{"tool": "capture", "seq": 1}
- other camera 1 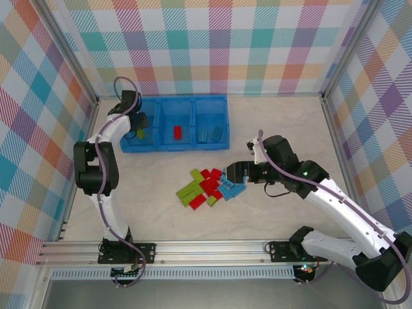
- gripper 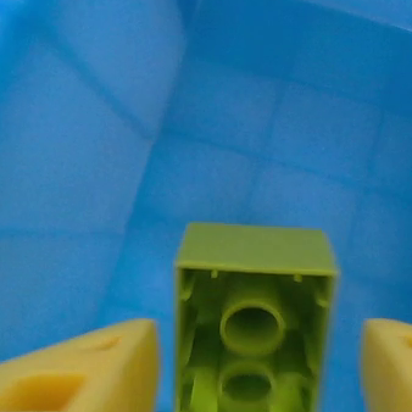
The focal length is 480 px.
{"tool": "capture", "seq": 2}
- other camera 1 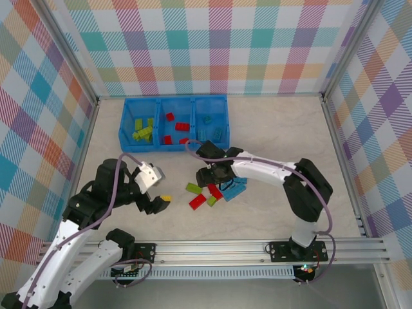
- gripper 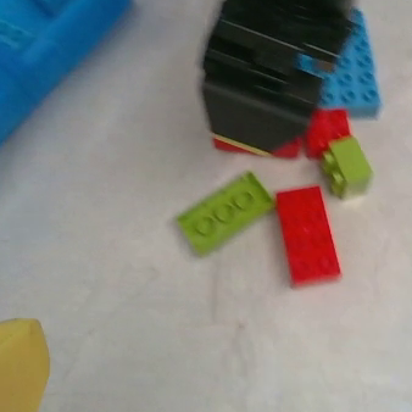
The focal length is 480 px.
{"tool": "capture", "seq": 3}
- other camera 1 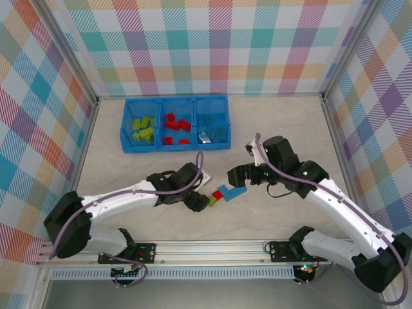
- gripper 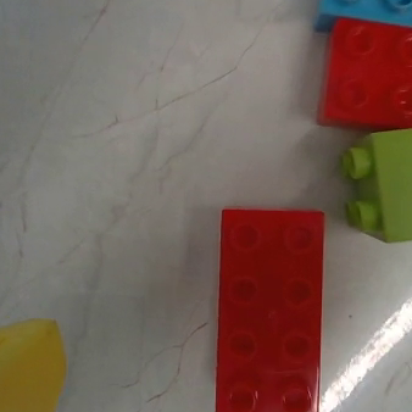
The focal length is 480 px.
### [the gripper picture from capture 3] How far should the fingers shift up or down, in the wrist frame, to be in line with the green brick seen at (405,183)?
0.3 inches up

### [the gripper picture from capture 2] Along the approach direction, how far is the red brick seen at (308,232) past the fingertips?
7.7 inches

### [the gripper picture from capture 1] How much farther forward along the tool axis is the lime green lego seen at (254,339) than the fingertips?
0.3 inches

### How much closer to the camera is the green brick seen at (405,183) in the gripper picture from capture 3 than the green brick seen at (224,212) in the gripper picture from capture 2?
7.9 inches

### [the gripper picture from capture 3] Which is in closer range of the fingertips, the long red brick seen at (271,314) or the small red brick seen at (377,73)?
the long red brick

